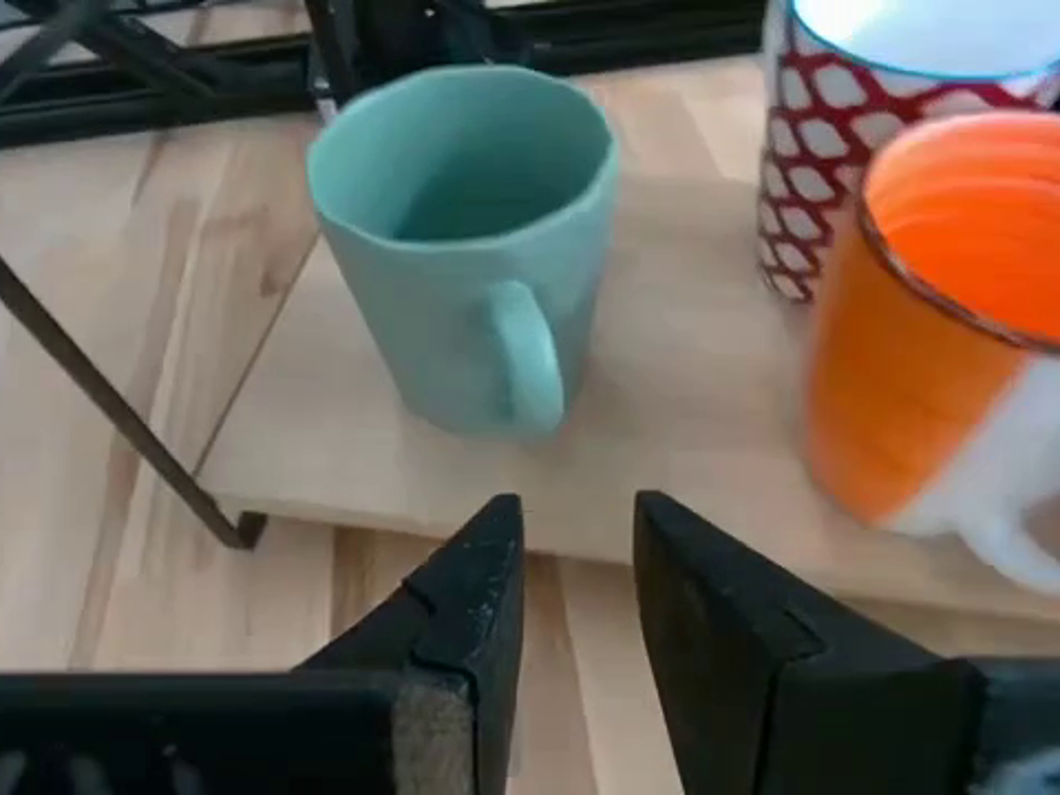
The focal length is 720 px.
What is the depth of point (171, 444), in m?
0.324
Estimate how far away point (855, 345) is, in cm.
17.8
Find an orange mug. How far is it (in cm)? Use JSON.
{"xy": [1016, 363], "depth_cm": 14.8}
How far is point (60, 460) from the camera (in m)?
0.321
